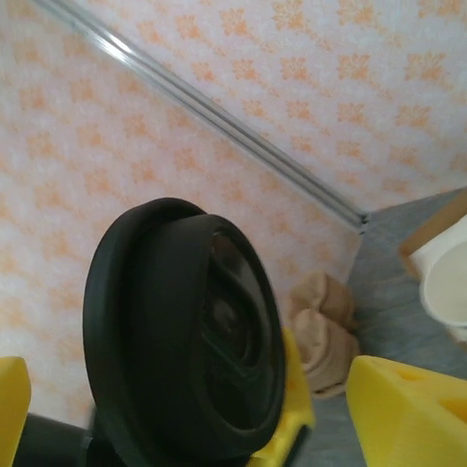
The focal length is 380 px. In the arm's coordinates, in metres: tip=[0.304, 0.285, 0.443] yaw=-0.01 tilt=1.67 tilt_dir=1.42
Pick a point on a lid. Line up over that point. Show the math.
Lid: at (183, 360)
Where the gripper would land: (188, 373)
Offset right in the image ~ 0.006 m
Offset up in the image ~ -0.007 m, ignoring height (the point only appears above the landing spot because of the viewpoint)
Image right, in the arm's axes = (cos(yaw), sin(yaw)) = (cos(-0.01), sin(-0.01)) = (1.000, -0.010)
Image up, in the arm's axes = (-sin(yaw), cos(yaw)) = (0.010, 1.000)
Move = offset right * image right + offset up * image up = 0.006 * (1.000, -0.010) + (-0.007) * (0.010, 1.000) = (0.006, -0.007) m
New position = tip + move = (0.304, 0.285) + (0.006, -0.007) = (0.310, 0.278) m
Length of the move = sqrt(0.006**2 + (-0.007)**2) = 0.009 m
Already lined up (within 0.02 m)? 0.009 < 0.02, so yes
